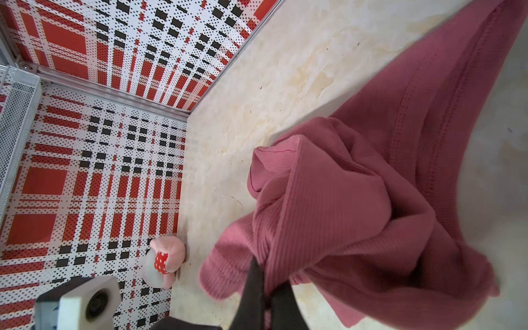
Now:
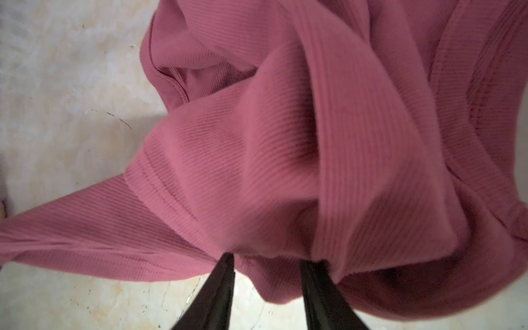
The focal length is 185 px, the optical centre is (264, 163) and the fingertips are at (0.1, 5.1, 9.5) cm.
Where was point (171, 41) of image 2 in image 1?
[260, 175]
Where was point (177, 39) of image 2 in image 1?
[262, 174]
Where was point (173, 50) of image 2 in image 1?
[261, 179]
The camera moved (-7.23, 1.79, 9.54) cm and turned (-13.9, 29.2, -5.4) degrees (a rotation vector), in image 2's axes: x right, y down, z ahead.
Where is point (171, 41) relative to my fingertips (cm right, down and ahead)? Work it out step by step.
Same point in image 1: (260, 175)
Lens distortion: small, but non-square pixels can throw off triangulation
Estimated depth: about 13.2 cm
Right of the camera: about -6.7 cm
Down from the camera: about -8.1 cm
From the fingertips = (right, down, depth) - fingertips = (-6.7, -8.1, 13.2) - (0.1, 5.1, 9.5) = (-6.8, -13.2, 3.7) cm
Is that point where the fingertips would close? no
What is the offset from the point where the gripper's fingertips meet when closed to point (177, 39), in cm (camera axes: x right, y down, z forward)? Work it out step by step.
Same point in image 1: (262, 174)
Lens distortion: small, but non-square pixels can throw off triangulation
Estimated depth: about 12.9 cm
Right of the camera: about -6.1 cm
Down from the camera: about -8.0 cm
From the fingertips = (right, down, depth) - fingertips = (-6.1, -8.0, 12.9) - (0.1, 5.1, 9.5) = (-6.2, -13.1, 3.4) cm
Is that point where the fingertips would close? no
